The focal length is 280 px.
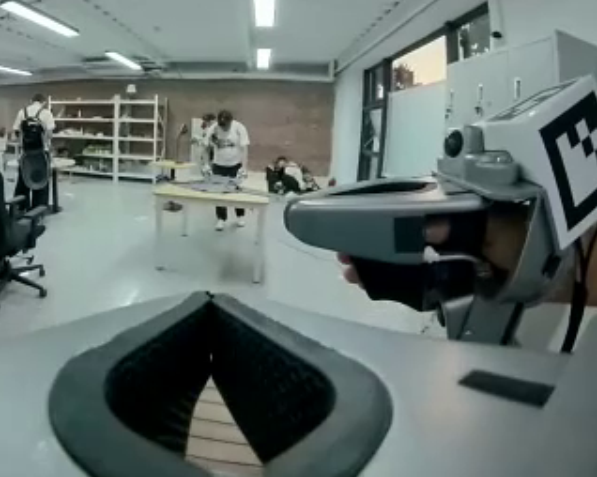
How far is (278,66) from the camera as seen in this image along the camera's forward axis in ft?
15.840

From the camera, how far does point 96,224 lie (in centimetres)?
309.4

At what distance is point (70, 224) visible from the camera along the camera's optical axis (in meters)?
2.913

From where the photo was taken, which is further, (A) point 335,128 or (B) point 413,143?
(A) point 335,128

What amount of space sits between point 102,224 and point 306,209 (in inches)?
154.57

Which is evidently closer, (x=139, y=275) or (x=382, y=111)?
(x=139, y=275)

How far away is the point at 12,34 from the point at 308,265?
18.579 ft

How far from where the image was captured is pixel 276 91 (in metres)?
5.043

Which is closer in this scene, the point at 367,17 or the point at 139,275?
the point at 139,275

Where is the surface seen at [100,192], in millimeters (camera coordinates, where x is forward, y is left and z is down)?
(4368, 3606, -692)

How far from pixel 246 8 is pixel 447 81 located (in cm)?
223.1

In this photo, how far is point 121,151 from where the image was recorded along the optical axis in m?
4.832

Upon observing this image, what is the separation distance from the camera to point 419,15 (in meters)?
2.504

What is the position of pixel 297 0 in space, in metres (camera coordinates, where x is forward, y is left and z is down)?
(2.603, -0.170, -2.671)

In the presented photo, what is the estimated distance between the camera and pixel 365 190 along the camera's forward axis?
210 mm

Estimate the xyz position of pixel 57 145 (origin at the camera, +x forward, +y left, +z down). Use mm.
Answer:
(4338, 5028, -1732)

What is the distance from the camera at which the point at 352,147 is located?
5.342 metres

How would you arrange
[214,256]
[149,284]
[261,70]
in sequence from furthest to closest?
[261,70]
[214,256]
[149,284]

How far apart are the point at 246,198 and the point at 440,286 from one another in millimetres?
2356

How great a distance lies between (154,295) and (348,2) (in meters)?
3.721

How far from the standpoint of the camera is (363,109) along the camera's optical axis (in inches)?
194.13

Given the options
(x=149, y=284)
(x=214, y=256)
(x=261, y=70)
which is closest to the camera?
(x=149, y=284)

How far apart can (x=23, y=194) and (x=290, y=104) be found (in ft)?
15.808
